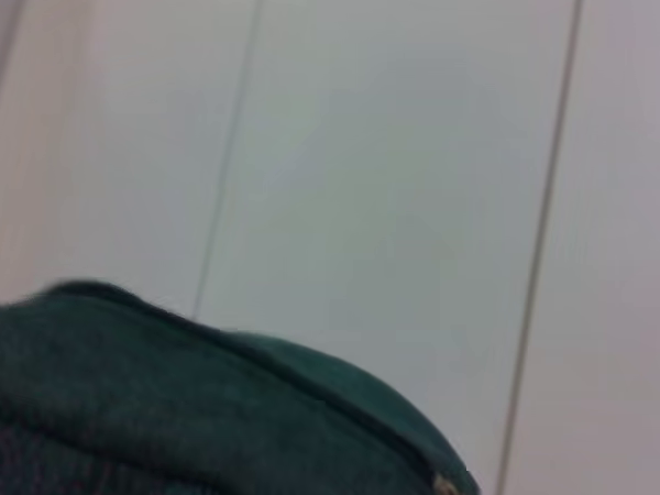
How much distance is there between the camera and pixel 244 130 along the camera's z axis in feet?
2.359

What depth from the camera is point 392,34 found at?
23.97 inches

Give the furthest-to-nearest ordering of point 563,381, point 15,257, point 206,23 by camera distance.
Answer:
point 15,257 > point 206,23 > point 563,381

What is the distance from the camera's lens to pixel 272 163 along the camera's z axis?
26.85 inches

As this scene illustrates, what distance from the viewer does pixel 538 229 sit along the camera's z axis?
49.1 centimetres

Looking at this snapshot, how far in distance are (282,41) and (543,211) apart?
1.164 ft

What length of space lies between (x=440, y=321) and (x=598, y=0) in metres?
0.266

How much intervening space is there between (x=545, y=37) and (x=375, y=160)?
0.558ft

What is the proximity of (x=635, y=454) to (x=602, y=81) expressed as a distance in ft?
0.839

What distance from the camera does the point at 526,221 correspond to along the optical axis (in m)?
0.497

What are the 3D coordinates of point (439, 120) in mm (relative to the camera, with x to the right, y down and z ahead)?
(92, -107, 560)

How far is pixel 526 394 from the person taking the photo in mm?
477

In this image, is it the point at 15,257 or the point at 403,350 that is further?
the point at 15,257

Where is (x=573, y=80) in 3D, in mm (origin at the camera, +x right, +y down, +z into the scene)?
(179, -123, 492)

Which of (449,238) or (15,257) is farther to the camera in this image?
(15,257)

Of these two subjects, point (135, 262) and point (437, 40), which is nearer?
point (437, 40)

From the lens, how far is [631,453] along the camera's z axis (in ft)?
1.413

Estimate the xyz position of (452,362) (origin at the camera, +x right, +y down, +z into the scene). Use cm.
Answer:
(9.5, 8.9, 51.4)

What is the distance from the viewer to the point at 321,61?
661mm

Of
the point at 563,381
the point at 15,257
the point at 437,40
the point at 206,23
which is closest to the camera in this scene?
the point at 563,381

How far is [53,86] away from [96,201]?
269 millimetres

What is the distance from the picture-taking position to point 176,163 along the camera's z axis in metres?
0.789

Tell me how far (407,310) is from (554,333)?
121 millimetres
